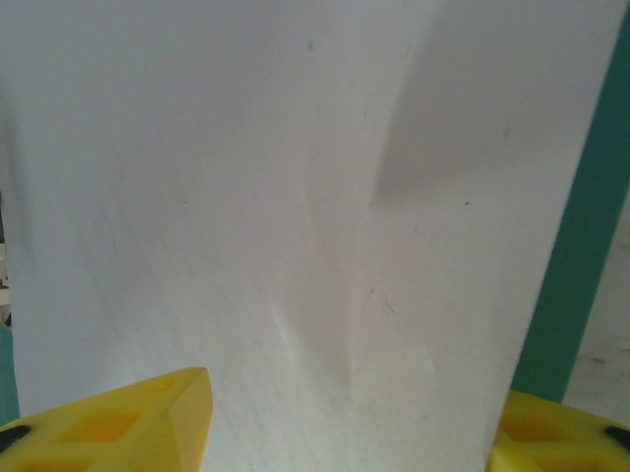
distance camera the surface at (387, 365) 10.7 centimeters
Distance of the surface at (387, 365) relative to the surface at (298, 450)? 4.8 centimeters
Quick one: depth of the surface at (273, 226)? 11.6 centimeters
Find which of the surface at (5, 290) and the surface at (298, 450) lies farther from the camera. The surface at (5, 290)
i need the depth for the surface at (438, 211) 9.4 centimeters
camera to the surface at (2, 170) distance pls 16.8 centimeters
